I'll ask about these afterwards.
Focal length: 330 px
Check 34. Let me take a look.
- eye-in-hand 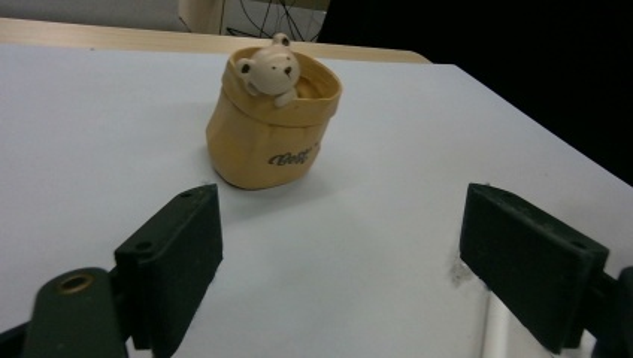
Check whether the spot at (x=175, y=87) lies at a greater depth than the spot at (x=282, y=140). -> Yes
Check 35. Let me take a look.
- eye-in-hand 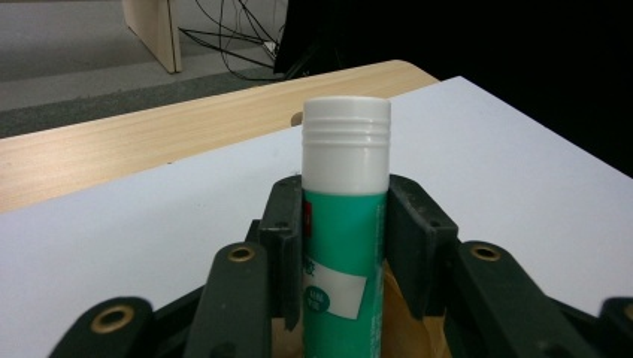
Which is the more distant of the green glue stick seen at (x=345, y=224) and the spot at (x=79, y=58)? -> The spot at (x=79, y=58) lies farther out.
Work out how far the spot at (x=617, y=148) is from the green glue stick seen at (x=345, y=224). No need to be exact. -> approx 656 mm
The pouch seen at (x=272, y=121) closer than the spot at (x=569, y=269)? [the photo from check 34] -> No
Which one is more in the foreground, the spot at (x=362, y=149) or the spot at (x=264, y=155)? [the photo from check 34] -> The spot at (x=264, y=155) is closest.
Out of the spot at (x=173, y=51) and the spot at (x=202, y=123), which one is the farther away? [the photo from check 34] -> The spot at (x=173, y=51), by depth.
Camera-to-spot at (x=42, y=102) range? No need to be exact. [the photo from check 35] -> The depth is 1247 mm.
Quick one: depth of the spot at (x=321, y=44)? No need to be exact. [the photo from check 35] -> Roughly 1248 mm from the viewpoint.
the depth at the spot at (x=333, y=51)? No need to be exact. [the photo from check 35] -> I'd say 1265 mm.
